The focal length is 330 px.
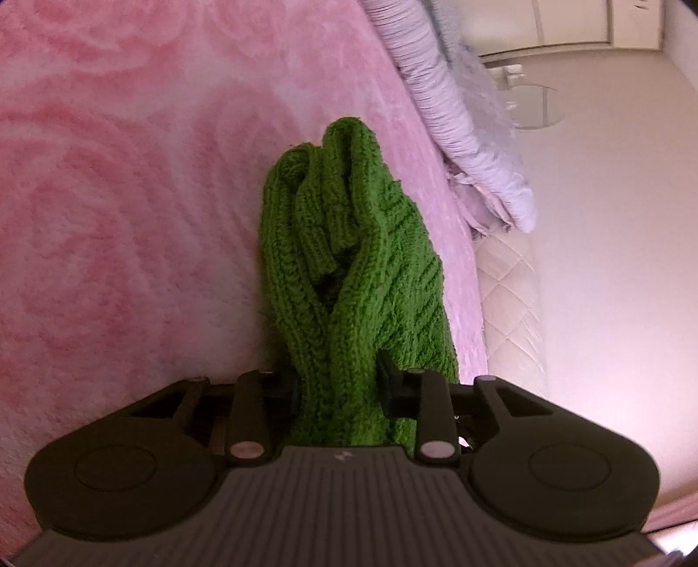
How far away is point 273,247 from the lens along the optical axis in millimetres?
140

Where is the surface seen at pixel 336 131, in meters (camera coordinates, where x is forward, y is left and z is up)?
(0.154, 0.004, 0.079)

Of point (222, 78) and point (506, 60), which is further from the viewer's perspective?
point (506, 60)

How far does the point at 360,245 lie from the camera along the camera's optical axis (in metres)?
0.132

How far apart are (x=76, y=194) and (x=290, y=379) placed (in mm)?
95

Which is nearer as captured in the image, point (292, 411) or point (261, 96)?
point (292, 411)

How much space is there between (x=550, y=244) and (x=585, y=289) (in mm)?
271

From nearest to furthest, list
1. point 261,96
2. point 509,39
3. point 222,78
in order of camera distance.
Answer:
1. point 222,78
2. point 261,96
3. point 509,39

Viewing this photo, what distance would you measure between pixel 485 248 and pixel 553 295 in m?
0.416

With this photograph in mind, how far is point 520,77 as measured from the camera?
60.59 inches

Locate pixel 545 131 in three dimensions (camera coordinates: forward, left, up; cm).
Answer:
(141.3, -112.4, 86.2)

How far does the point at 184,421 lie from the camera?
0.223 feet

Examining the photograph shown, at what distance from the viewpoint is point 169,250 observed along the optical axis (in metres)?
0.109

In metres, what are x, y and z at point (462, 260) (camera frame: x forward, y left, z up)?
(0.916, -0.348, 0.074)

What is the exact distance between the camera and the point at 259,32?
0.177 metres

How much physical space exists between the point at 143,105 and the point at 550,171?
1783 mm

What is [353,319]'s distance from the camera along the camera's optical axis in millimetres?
121

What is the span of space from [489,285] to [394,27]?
0.990 metres

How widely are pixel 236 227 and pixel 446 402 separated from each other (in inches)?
4.59

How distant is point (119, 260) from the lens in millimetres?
89

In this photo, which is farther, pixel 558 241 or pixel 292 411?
pixel 558 241

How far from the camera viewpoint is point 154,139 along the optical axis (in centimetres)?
10.5

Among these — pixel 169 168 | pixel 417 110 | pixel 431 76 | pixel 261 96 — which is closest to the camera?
pixel 169 168
